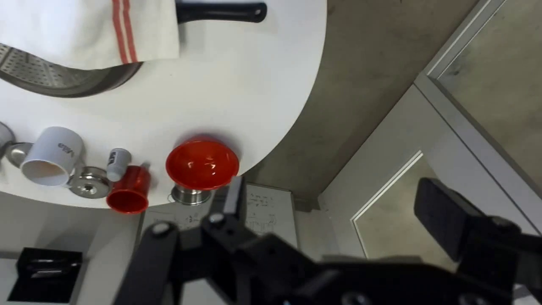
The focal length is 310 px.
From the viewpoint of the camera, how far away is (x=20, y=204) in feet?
4.350

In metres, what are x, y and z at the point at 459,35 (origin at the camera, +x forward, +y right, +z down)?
(1.498, 0.912, -0.563)

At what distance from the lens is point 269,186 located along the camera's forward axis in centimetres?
222.2

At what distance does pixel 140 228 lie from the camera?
4.985 feet

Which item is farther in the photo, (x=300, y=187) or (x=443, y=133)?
(x=300, y=187)

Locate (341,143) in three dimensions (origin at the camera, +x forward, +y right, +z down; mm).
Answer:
(2005, 459, -57)

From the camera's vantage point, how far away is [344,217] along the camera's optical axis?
197.9cm

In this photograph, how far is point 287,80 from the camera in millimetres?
635

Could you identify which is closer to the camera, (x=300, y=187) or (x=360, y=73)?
(x=360, y=73)

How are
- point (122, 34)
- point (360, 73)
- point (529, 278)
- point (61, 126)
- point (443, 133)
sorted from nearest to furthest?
point (529, 278) < point (122, 34) < point (61, 126) < point (443, 133) < point (360, 73)

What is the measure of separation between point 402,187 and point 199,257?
1618 millimetres

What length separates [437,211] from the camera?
0.465 feet

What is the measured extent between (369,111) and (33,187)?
162.9cm

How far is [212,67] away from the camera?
1.938 feet

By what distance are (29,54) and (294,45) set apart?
1.408 ft

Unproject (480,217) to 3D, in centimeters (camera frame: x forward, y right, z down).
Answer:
(12.1, 8.2, 2.5)

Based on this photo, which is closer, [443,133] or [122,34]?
[122,34]

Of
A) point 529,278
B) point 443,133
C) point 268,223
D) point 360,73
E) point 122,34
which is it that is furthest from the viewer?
point 268,223

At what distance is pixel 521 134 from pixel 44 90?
4.707ft

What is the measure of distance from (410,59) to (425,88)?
0.180 meters

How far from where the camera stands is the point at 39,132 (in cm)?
64.6

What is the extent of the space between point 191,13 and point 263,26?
12.6 centimetres

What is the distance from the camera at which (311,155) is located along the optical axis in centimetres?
205.0
